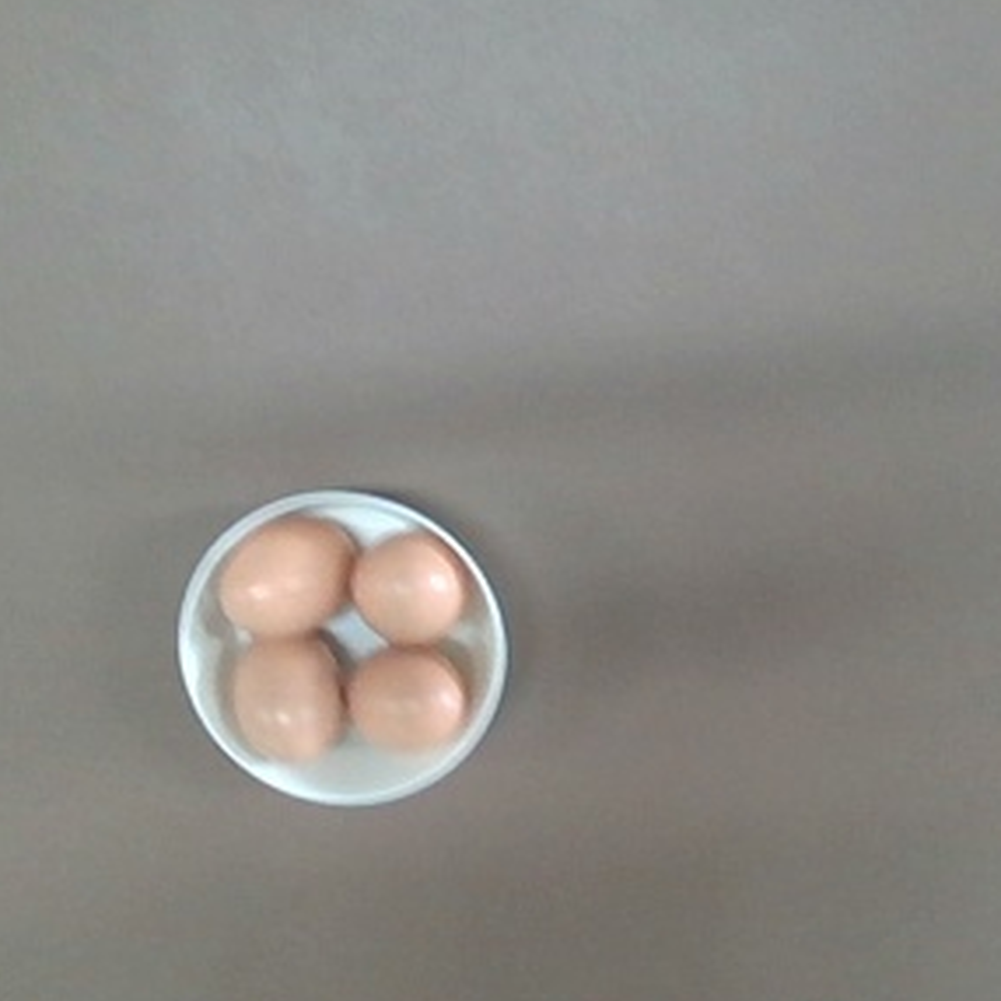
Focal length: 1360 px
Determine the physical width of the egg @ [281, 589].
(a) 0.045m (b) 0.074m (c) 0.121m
(a)
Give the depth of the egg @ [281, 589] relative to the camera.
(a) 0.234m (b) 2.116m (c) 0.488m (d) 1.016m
(c)
